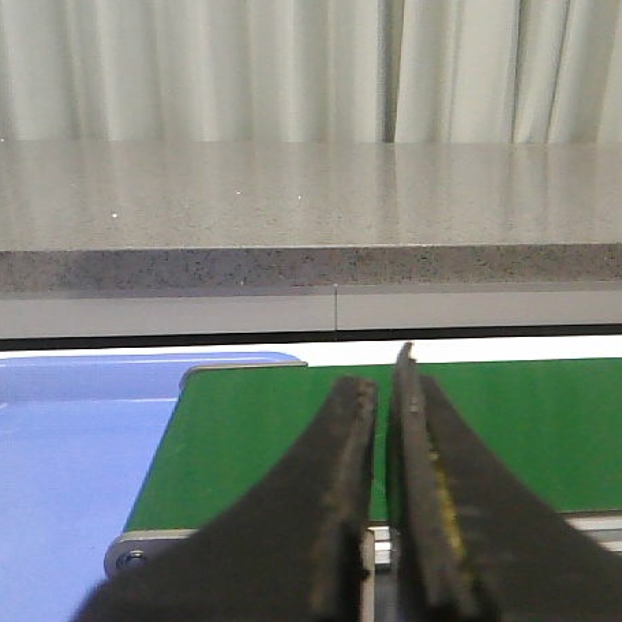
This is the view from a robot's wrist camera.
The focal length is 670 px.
Operator: How far would my fingertips travel in a straight line to get to the blue tray at 32,474?
A) 404 millimetres
B) 623 millimetres
C) 959 millimetres
Robot: A)
